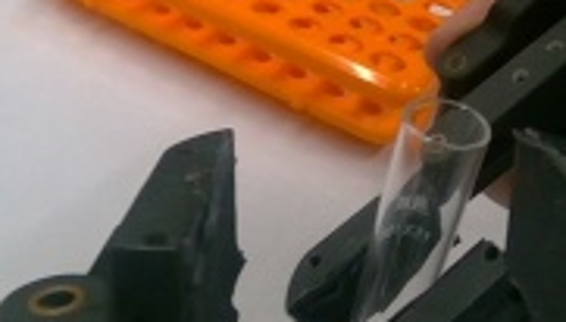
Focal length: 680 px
**Measure the straight-line distance from the spot at 257,301 to the spot at 201,173. (Unit: centimeters)**
18.1 centimetres.

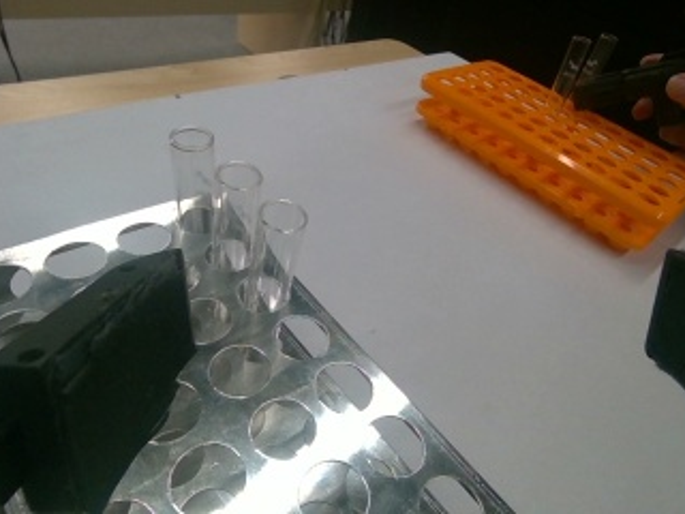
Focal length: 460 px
**Measure the straight-line distance from the spot at 519,414 to the spot at 287,294. (Unit: centimeters)**
14.5 centimetres.

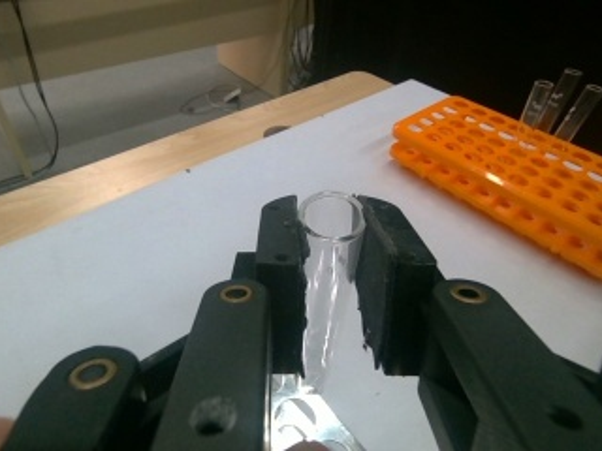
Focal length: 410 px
**Measure the straight-line distance from the spot at 47,299 to the spot at 277,68. (Unit: centimeters)**
167.9 centimetres.

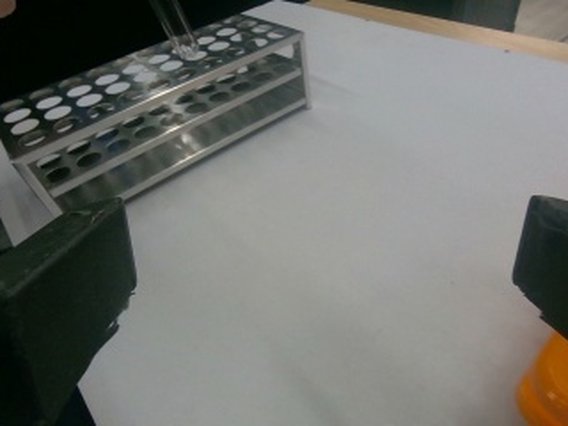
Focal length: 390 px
**Measure the straight-line distance from the spot at 338,23 to the spot at 91,94. (Unit: centimeters)**
37.3 centimetres.

